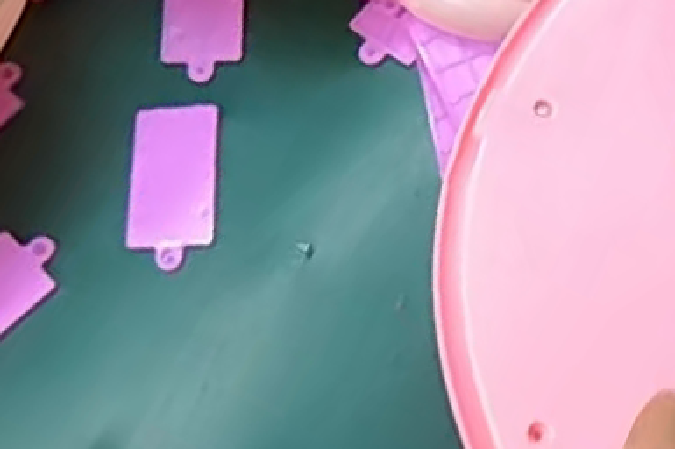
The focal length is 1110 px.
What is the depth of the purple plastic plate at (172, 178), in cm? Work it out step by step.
Edges: (177, 106), (171, 272)
Real span ≈ 6.5 cm
Span in pixels = √((177 − 171)² + (272 − 106)²) = 166 px
Distance from the camera = focal length × real span ÷ span in pixels = 1110 × 6.5 ÷ 166 = 43.5 cm
